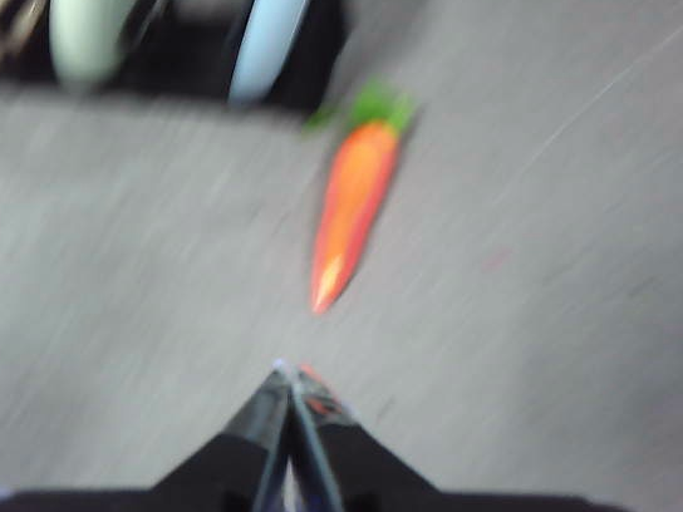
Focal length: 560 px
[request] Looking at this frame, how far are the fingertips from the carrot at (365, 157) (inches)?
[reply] That's about 11.9 inches.
